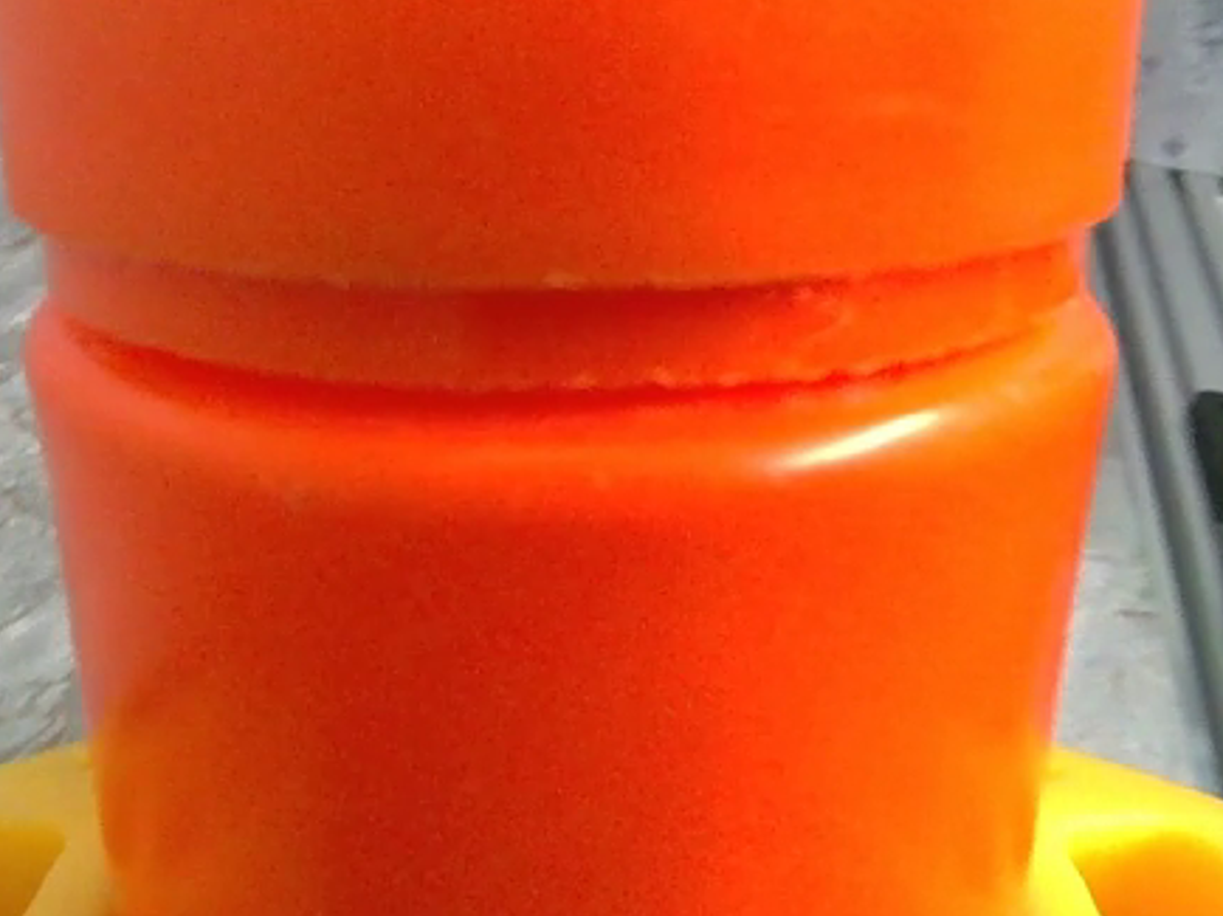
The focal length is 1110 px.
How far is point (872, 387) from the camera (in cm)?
4.7
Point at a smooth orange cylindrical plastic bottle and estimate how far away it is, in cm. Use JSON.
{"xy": [567, 131], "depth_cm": 4.2}
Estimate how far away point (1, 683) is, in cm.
36.4
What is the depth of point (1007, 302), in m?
0.050
